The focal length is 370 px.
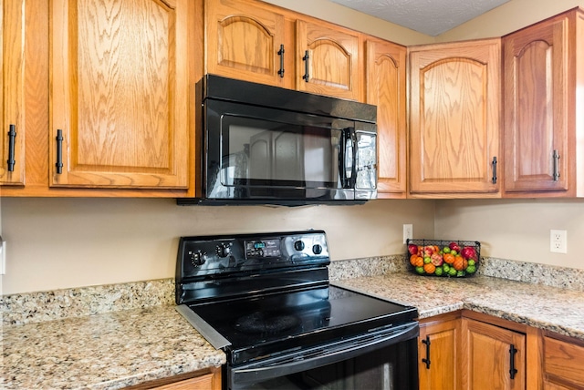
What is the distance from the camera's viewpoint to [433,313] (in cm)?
146

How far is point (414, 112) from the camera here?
1.86 meters

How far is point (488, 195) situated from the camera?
69.0 inches

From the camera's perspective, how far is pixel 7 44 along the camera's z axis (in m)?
1.03

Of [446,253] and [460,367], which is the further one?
[446,253]

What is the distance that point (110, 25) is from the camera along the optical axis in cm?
119

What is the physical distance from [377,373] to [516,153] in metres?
1.15

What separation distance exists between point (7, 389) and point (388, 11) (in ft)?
7.31

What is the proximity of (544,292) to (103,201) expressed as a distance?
6.39 ft

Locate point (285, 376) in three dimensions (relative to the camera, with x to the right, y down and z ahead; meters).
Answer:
(-0.02, 0.56, 1.12)

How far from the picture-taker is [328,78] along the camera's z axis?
5.32ft

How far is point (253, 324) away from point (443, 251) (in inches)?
50.8

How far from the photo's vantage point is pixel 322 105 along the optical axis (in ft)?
4.90

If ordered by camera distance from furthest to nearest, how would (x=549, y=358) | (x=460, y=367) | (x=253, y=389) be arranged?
(x=460, y=367)
(x=549, y=358)
(x=253, y=389)

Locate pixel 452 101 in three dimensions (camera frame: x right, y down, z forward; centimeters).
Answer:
(79, -46, 181)

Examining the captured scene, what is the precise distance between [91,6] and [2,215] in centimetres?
77

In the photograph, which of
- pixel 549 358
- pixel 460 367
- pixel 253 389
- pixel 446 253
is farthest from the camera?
pixel 446 253

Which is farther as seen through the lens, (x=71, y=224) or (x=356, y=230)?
(x=356, y=230)

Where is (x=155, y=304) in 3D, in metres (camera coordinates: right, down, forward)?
(-0.56, 0.45, 1.50)

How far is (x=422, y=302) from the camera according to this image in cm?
153

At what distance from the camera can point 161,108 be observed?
1273 millimetres

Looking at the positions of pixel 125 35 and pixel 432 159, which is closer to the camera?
pixel 125 35

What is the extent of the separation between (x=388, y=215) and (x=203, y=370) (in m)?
1.46
